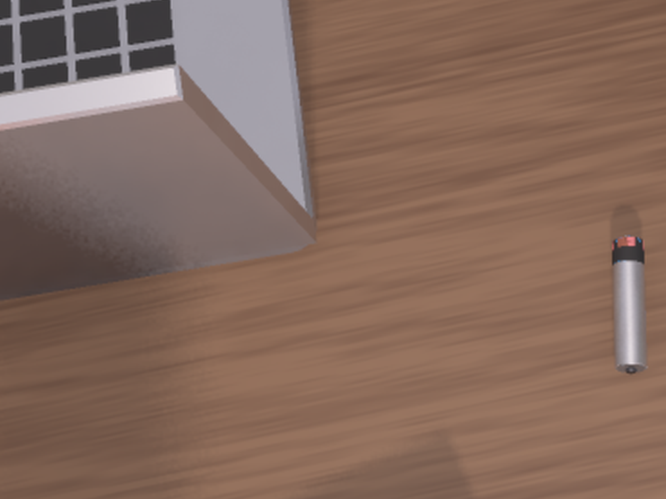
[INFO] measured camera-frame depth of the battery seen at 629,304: 54cm
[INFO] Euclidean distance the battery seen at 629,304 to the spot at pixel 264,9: 17cm
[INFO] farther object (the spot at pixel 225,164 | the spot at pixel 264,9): the spot at pixel 264,9
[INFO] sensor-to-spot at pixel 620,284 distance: 55cm
